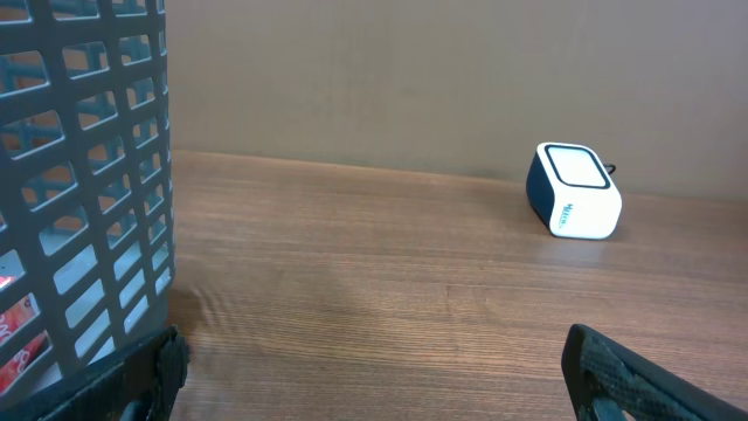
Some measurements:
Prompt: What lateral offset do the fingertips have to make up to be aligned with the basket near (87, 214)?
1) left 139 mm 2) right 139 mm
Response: 1) left 139 mm

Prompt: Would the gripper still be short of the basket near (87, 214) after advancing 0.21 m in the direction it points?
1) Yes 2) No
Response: 2) No

